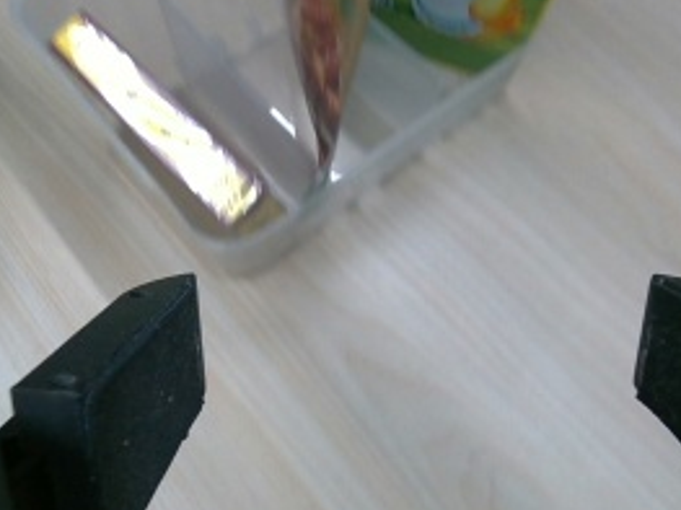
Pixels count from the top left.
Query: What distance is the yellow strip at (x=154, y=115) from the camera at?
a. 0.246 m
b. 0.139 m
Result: a
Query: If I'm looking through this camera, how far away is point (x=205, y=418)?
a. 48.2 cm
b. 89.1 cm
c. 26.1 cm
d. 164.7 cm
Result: c
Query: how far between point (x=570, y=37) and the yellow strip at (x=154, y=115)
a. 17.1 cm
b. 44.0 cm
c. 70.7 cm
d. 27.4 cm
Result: d
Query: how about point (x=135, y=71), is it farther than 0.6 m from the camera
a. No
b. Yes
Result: a
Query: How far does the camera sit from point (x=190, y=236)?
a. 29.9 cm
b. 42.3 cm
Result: a
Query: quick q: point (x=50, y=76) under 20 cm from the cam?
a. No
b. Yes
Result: a
